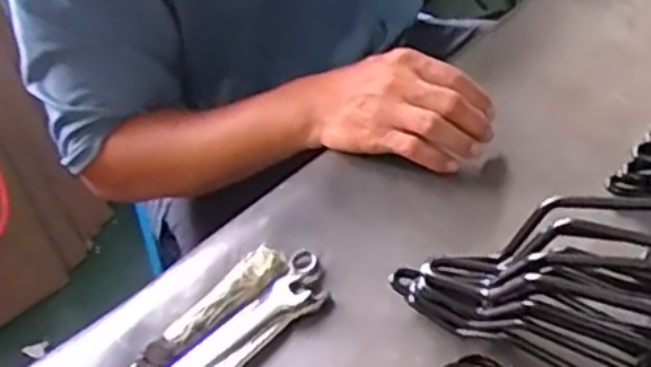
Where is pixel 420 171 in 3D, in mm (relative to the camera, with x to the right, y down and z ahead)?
(74, -9, 644)

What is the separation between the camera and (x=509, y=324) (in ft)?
1.506

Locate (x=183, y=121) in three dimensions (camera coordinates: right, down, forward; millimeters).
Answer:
(-119, -52, 690)

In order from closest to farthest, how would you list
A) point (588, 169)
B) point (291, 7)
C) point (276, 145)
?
point (588, 169) < point (276, 145) < point (291, 7)

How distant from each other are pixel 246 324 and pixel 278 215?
0.388 feet

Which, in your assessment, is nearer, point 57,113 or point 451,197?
point 451,197

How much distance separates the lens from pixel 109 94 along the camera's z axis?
0.740m

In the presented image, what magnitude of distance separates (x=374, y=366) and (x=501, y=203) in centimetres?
17.5

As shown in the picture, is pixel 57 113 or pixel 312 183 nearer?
pixel 312 183

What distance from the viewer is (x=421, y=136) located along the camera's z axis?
1.959 ft

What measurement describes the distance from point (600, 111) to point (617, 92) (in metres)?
0.031

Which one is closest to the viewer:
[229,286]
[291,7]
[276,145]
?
[229,286]

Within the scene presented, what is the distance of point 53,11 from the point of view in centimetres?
67.1

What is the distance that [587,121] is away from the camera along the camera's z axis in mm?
651

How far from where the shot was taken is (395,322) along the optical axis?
52.9 cm

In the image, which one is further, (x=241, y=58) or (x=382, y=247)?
(x=241, y=58)

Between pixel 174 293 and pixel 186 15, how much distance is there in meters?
0.279

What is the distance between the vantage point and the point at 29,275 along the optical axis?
1.574m

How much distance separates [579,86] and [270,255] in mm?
305

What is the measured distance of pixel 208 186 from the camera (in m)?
0.750

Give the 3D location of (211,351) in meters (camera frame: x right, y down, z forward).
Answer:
(-0.072, 0.107, 0.519)

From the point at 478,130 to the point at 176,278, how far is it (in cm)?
24.5

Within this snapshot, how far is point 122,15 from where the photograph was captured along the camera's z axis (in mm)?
718
